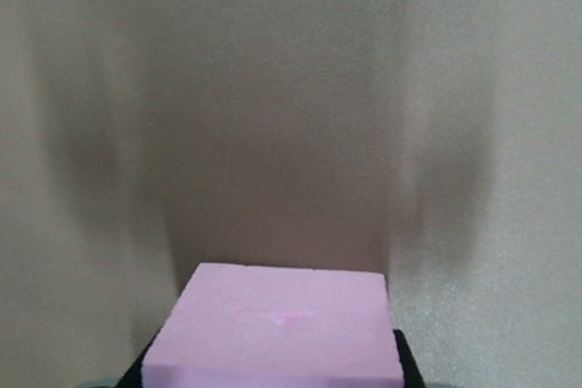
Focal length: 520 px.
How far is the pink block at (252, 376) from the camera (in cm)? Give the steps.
Actual size ≈ 5.9 cm
Edges: (142, 376), (401, 376)
Apparent size = 401 - 142 = 259 px
Distance from the camera = focal length · actual size / apparent size = 520 · 5.9 / 259 = 11.8 cm
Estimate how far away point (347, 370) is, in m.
0.117
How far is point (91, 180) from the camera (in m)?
0.174
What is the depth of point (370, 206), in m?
0.166
